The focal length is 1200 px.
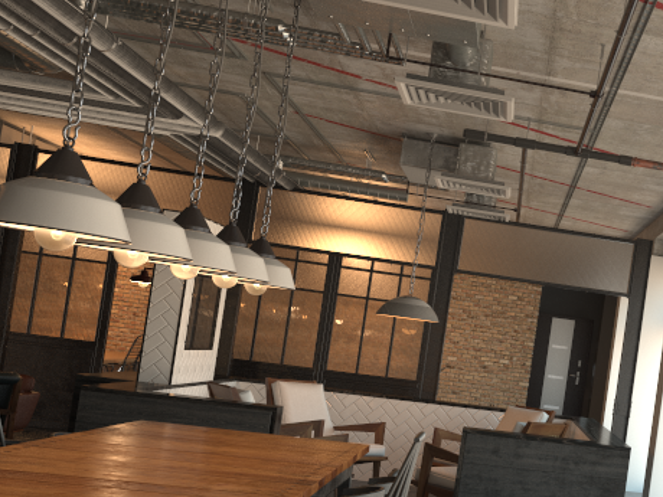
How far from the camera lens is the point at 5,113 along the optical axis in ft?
46.3

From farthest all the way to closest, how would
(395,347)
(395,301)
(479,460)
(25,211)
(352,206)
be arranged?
(395,347) → (352,206) → (395,301) → (479,460) → (25,211)

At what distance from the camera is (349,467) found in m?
6.51

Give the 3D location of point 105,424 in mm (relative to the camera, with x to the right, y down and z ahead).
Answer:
(-1352, 1150, 8744)

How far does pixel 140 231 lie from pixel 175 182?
898 cm

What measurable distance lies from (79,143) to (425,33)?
33.0 feet

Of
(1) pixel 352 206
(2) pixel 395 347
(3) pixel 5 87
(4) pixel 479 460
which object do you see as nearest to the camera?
(4) pixel 479 460

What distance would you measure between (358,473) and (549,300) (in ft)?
28.3

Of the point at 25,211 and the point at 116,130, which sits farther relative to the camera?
the point at 116,130

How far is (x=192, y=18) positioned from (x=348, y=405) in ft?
19.0

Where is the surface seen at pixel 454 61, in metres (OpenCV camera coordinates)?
(0.63, -1.00, 6.69)

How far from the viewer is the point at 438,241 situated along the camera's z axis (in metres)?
12.8

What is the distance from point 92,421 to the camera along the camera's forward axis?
876 centimetres

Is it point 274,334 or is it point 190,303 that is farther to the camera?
point 274,334

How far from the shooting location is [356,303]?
45.6ft

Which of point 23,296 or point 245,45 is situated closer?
point 245,45

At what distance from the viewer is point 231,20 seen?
6850 millimetres

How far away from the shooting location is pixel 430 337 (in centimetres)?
1271

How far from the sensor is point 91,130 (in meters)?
14.3

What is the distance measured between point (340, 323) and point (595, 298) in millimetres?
7091

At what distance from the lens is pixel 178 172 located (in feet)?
43.0

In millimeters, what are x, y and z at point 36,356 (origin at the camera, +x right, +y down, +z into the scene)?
(-2811, 1150, 14258)

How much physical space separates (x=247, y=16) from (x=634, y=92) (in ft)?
7.45
